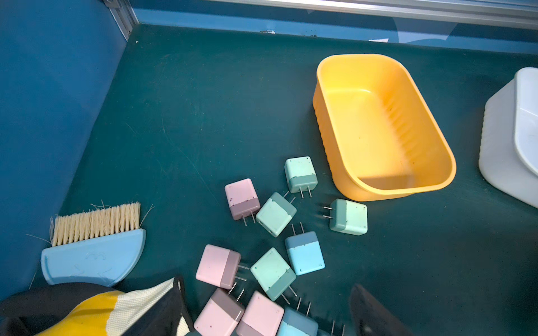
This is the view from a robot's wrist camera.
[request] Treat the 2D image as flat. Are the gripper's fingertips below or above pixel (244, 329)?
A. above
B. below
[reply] A
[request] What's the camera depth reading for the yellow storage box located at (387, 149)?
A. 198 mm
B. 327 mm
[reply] B
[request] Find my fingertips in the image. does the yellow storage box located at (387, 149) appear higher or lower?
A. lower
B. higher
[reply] B
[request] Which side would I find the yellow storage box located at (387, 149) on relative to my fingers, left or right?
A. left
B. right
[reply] B
